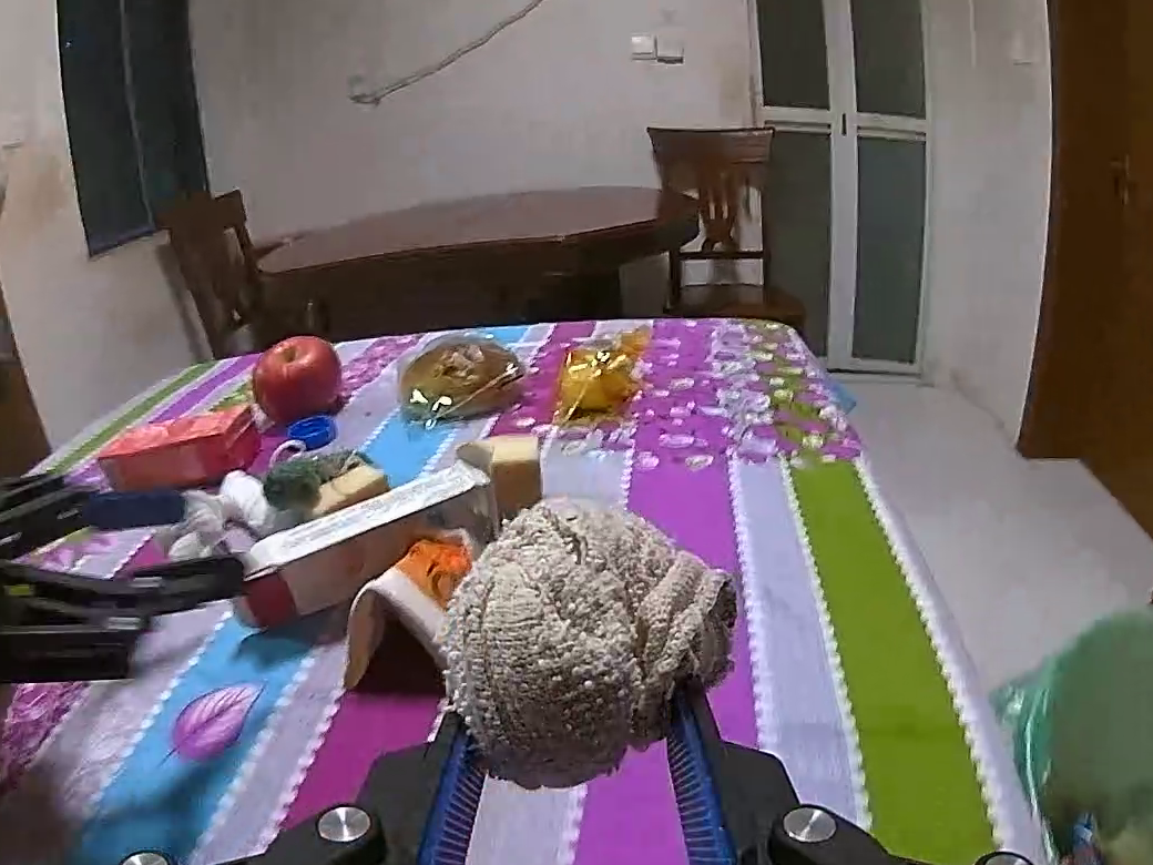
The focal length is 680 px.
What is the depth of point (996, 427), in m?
2.087
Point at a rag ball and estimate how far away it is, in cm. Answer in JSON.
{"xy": [575, 628], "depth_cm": 10.4}
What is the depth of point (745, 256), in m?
2.166
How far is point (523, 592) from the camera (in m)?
0.107
